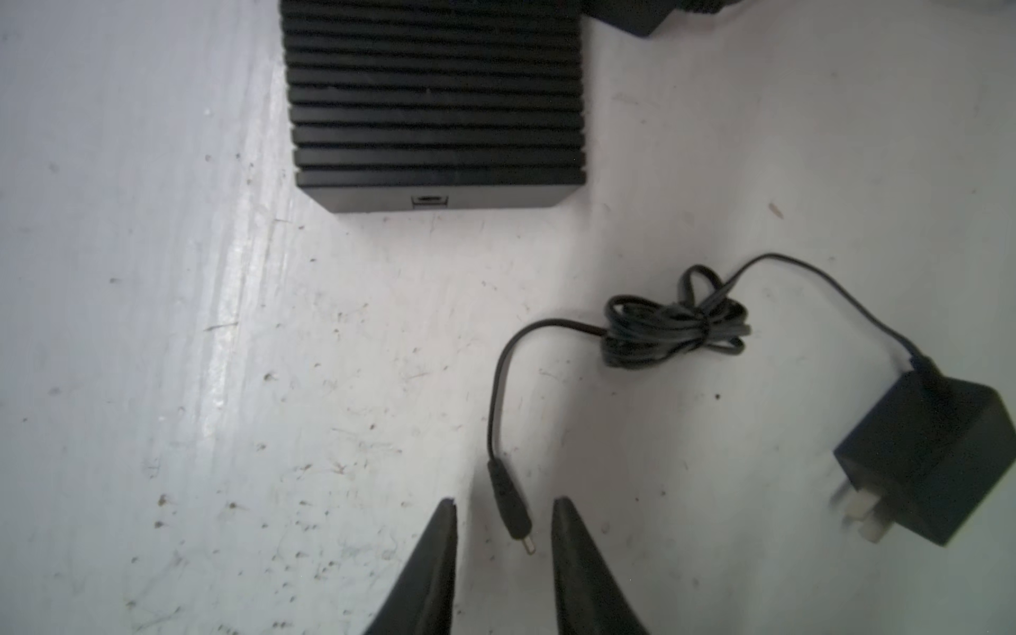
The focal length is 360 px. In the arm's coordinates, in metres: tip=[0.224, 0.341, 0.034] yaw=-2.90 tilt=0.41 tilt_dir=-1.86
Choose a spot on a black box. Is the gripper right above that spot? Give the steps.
Black box: at (434, 105)
Spot straight below the gripper: (486, 469)
Gap right in the image ≈ -0.016 m
Gap up in the image ≈ 0.095 m
Image right, in the arm's axes = (cos(yaw), sin(yaw)) = (cos(-2.90), sin(-2.90)) = (-0.971, -0.239)
Image up, in the arm's axes = (-sin(yaw), cos(yaw)) = (0.239, -0.971)
Move = gap right × image right + gap up × image up = -0.016 × (-0.971, -0.239) + 0.095 × (0.239, -0.971) = (0.038, -0.088) m
New position = tip + move = (0.224, 0.341) + (0.038, -0.088) = (0.262, 0.253) m
Distance to move = √(0.038² + (-0.088)²) = 0.096 m
Lined up (within 0.02 m)? 0.096 ≥ 0.02, so no
